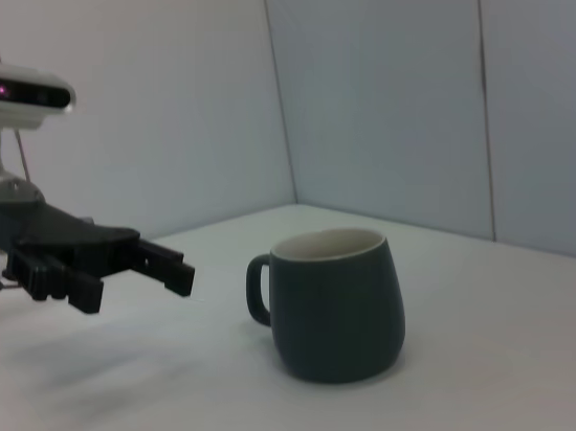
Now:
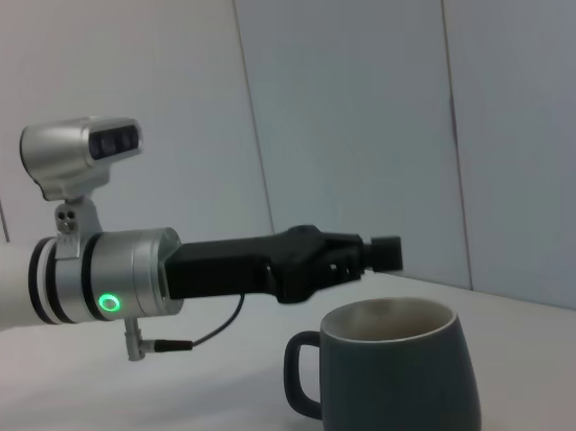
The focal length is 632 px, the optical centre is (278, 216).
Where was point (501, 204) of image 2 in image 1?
[528, 153]
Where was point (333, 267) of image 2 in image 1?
moved
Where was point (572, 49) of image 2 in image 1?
out of view
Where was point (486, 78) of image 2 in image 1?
[517, 21]
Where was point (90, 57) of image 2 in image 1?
[109, 0]
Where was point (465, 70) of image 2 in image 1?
[496, 13]
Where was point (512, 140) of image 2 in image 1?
[542, 87]
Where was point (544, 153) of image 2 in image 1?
[575, 100]
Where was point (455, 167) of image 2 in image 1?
[481, 116]
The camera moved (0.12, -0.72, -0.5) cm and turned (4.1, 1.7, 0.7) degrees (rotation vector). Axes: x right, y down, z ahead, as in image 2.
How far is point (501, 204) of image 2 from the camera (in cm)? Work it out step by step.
Match in image 1: (528, 153)
Lens distortion: small
Corrected for the turn = (528, 153) rotated by (-4.1, -1.7, -0.7) degrees = (505, 196)
Parallax in y = 196 - 204 = -8 px, too small to triangulate
Depth ~ 62.8 cm
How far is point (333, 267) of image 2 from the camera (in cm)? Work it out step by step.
Match in image 1: it moved, so can't triangulate
Depth ~ 41.4 cm
